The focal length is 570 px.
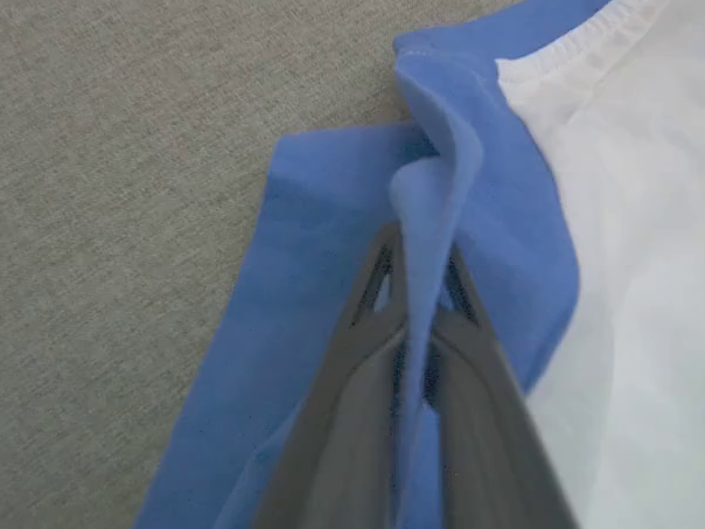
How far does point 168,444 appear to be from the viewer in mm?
146

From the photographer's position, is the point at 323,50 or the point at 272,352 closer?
the point at 272,352

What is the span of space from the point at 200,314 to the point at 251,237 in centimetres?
2.4

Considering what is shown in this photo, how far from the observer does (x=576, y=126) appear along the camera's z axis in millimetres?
181

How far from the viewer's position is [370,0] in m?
0.18

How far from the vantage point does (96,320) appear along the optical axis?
15.3 centimetres

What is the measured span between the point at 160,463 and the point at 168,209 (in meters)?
0.07

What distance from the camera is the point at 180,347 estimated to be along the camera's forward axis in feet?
0.50

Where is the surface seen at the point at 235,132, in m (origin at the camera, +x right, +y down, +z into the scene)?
(-0.035, -0.039, 0.169)

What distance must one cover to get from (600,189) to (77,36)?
0.555ft

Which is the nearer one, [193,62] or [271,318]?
[271,318]

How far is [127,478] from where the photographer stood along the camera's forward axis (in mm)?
145

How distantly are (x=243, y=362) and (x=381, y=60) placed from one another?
0.332 feet

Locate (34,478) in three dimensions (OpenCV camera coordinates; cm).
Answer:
(-7.4, 4.9, 14.3)

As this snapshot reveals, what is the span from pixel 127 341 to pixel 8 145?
67 millimetres

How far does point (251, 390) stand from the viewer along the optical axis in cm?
14.8

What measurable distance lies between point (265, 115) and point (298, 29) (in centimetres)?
3.3

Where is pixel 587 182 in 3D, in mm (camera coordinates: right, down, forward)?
(74, -26, 175)

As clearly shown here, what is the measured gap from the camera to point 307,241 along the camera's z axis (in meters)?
0.16

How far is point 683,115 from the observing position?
0.19 meters
